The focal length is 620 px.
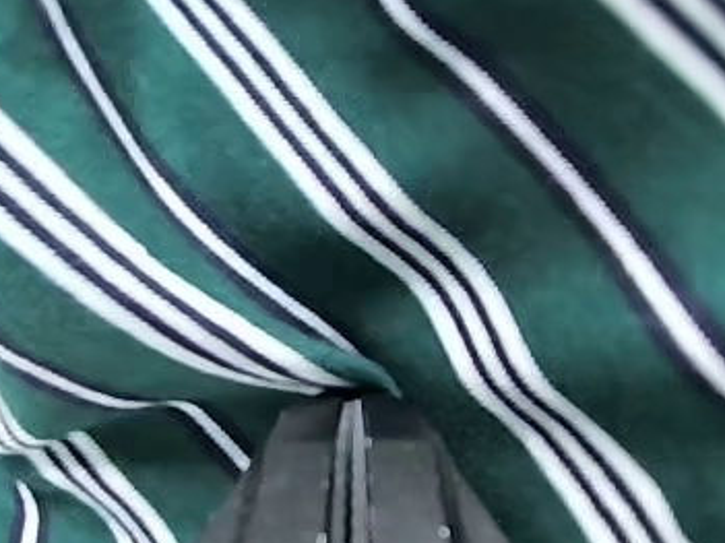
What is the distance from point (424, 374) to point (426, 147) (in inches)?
1.21

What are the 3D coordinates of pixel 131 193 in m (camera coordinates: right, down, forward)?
(-0.030, -0.010, 0.083)

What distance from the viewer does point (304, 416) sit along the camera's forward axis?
0.085 metres

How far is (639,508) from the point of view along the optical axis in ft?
0.269

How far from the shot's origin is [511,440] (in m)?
0.087

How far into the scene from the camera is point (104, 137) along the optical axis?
0.082 metres

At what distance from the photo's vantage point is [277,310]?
3.38 inches

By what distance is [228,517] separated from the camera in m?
0.065

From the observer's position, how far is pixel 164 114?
0.266 ft

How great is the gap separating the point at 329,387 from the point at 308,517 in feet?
0.087

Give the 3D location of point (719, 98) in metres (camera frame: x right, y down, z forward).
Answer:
(0.037, -0.018, 0.068)

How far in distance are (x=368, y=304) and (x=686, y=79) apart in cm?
4.4

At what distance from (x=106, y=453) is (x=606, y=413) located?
76mm

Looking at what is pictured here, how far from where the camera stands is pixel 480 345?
8.3cm

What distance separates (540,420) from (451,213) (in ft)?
0.101

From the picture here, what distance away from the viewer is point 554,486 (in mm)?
86

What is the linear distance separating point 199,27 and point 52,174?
26 mm

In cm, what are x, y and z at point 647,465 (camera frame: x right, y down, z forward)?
(3.7, 2.5, 8.0)
